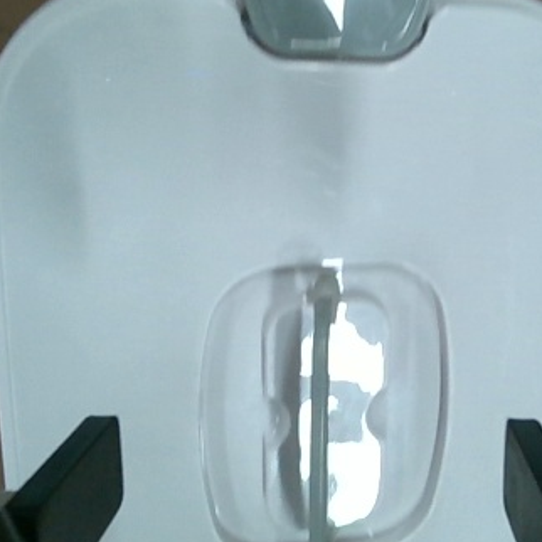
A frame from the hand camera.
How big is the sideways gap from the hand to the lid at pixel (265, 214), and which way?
Centering the tool tip on the lid calls for a sideways translation of 2 centimetres to the left.
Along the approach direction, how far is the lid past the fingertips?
Counting only the direction the gripper points, the lid is ahead of the jaw tips by 7 centimetres.
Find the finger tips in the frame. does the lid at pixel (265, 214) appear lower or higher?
The lid at pixel (265, 214) is higher in the frame.
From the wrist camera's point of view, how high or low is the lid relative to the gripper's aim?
For the arm to point straight at the lid, its up/down shift in the gripper's own frame is 5 centimetres up.
